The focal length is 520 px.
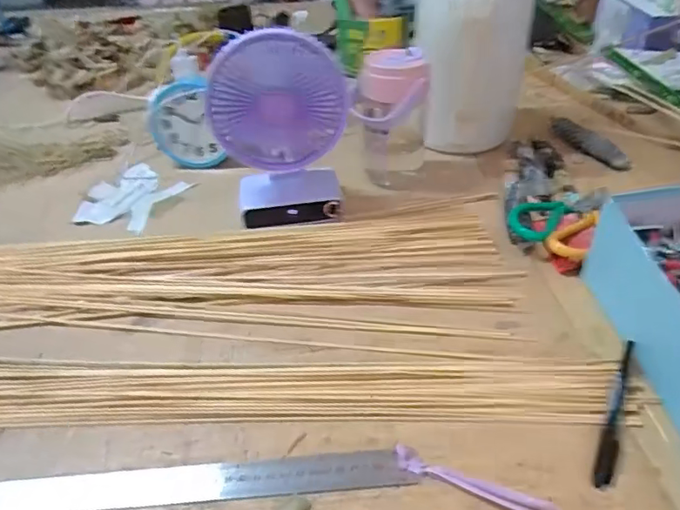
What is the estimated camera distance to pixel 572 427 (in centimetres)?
40.5

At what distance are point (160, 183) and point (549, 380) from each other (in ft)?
1.87

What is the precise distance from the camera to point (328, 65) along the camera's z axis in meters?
0.56

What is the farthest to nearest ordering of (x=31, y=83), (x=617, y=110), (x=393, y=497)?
(x=31, y=83) > (x=617, y=110) > (x=393, y=497)

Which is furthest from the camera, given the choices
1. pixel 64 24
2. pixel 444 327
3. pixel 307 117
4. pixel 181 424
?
pixel 64 24

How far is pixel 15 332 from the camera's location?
48.1 centimetres

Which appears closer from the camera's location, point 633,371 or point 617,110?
point 633,371

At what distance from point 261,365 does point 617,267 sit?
0.33 m

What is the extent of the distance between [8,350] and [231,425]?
224 millimetres

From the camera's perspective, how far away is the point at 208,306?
20.92 inches

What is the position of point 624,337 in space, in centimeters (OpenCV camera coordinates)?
(25.1, 7.2, 46.1)

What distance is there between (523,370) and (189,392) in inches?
11.48

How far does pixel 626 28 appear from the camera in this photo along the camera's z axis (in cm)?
98.3

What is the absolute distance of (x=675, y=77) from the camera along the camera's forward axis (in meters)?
0.85

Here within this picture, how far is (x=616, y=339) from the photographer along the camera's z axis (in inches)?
18.41

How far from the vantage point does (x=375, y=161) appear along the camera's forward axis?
2.289ft

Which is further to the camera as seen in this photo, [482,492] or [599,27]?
[599,27]

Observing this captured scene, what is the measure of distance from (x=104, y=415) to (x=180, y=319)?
0.368 feet

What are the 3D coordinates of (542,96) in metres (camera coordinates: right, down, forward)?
(0.326, -0.255, 0.841)

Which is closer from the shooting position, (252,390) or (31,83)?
(252,390)

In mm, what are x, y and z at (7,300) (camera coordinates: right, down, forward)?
(-360, 50, 567)

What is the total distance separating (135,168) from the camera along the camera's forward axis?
75.3cm

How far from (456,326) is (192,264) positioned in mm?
292
